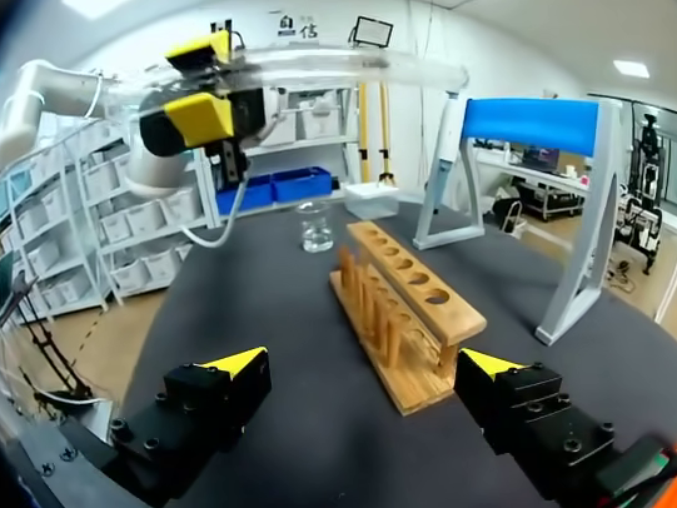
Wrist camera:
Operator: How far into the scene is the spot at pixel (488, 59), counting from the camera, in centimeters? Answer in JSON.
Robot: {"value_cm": 221.5}
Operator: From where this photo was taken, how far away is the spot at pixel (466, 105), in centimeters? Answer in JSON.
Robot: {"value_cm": 33.1}
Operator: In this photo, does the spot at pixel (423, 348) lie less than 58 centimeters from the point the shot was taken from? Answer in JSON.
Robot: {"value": true}
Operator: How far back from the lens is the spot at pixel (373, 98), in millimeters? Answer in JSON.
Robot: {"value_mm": 2152}
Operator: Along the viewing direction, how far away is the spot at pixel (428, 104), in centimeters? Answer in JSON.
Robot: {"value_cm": 234.2}
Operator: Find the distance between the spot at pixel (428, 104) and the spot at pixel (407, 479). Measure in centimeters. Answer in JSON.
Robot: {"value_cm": 294.7}
